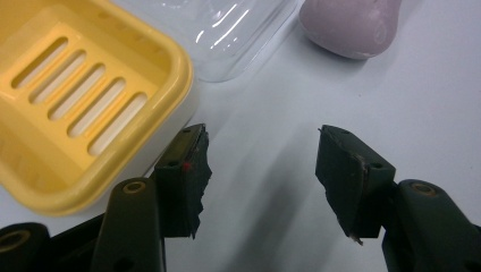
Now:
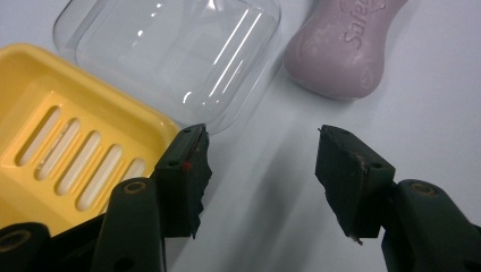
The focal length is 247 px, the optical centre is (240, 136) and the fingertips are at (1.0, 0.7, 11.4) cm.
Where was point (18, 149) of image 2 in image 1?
[17, 72]
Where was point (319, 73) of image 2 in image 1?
[334, 22]
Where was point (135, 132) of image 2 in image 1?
[142, 66]
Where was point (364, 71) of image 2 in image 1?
[378, 25]
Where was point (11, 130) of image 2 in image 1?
[13, 53]
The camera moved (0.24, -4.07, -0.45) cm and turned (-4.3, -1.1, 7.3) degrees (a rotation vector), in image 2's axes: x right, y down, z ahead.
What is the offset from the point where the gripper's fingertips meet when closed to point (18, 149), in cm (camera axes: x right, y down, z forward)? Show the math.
Same point in image 1: (17, 72)
Lens distortion: small
Without the rotation = (17, 72) rotated by (4.3, 1.1, -7.3) degrees = (14, 82)
Shift in y = 82 - 149 = -67 px
Pixels from centre = 82 - 136 = -54 px
Depth = (focal length · move down - pixels from centre · move ahead) / shift = (247 · (-4.07) - (-54) · (-0.45)) / (-67) = (-1005.29 - 24.3) / (-67) = -1029.59 / (-67) = 15.4 cm
Right of the camera ≈ -14.0 cm
Down from the camera ≈ 0.8 cm
Offset = (right, down, depth) - fingertips = (-14.0, 0.8, 15.4) - (1.0, 0.7, 11.4) = (-15.0, 0.1, 4.0) cm
Between the fingers? no
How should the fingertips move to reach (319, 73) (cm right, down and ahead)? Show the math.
Same point in image 1: (334, 22)
Lens distortion: small
Without the rotation = (334, 22) rotated by (4.3, 1.1, -7.3) degrees = (326, -14)
Shift in y = -14 - 73 = -87 px
Pixels from centre = -14 - 136 = -150 px
Depth = (focal length · move down - pixels from centre · move ahead) / shift = (247 · (-4.07) - (-150) · (-0.45)) / (-87) = (-1005.29 - 67.5) / (-87) = -1072.79 / (-87) = 12.3 cm
Right of the camera = (x - centre x) · depth / focal length = (319 - 240) · 12.3 / 247 = 3.9 cm
Down from the camera = (y - centre y) · depth / focal length = (73 - 136) · 12.3 / 247 = -3.1 cm
Offset = (right, down, depth) - fingertips = (3.9, -3.1, 12.3) - (1.0, 0.7, 11.4) = (2.9, -3.8, 0.9) cm
Between the fingers? no
